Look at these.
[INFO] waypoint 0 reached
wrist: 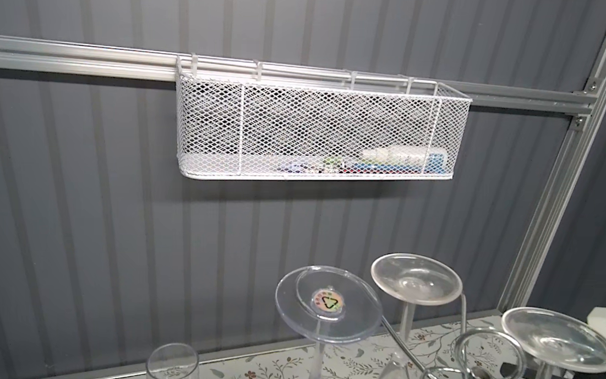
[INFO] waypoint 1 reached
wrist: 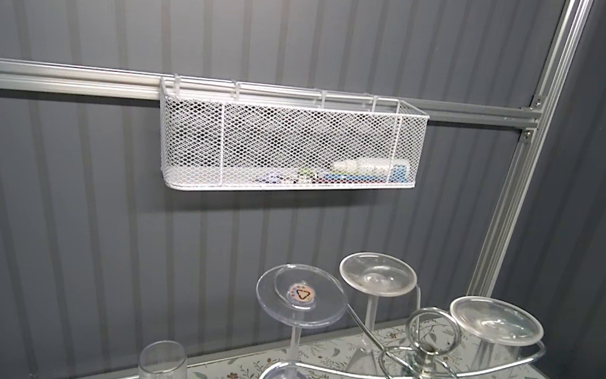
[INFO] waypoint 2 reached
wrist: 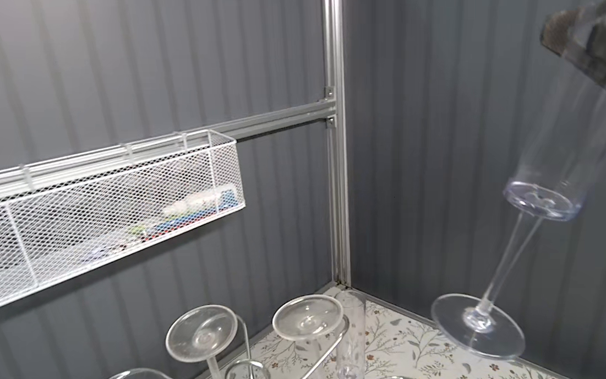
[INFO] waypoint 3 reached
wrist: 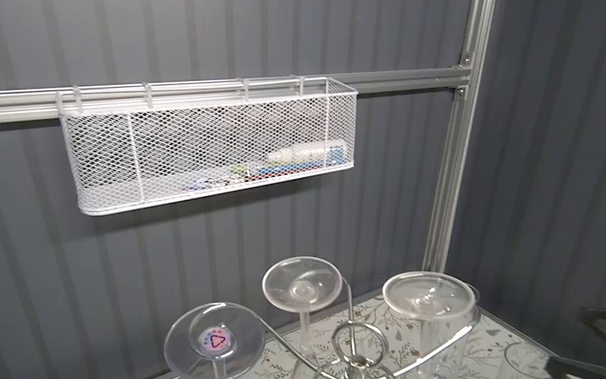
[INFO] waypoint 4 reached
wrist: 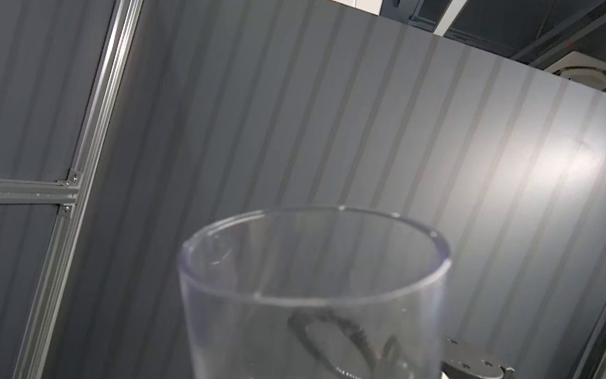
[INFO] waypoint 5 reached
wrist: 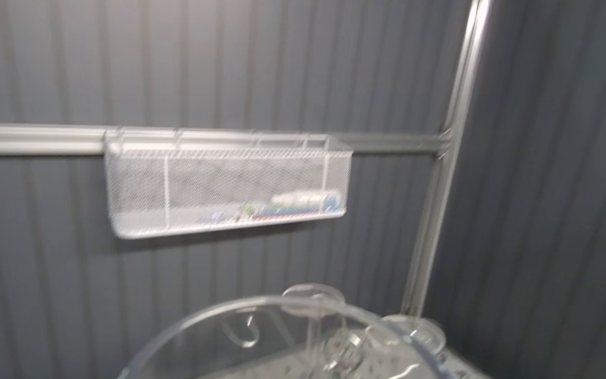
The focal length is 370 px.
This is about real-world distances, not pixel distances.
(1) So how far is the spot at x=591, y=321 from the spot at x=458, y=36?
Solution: 61.8 centimetres
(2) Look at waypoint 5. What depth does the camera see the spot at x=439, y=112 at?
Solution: 93.9 centimetres
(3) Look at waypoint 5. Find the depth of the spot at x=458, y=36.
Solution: 90.5 centimetres
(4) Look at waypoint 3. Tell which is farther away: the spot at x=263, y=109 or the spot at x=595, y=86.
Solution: the spot at x=595, y=86
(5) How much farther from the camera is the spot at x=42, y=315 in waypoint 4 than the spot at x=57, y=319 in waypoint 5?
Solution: 15.5 centimetres
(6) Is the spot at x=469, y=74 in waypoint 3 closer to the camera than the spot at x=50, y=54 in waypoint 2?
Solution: no
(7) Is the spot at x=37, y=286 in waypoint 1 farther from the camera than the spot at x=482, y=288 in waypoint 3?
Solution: no
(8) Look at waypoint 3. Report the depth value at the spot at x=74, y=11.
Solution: 45.4 centimetres
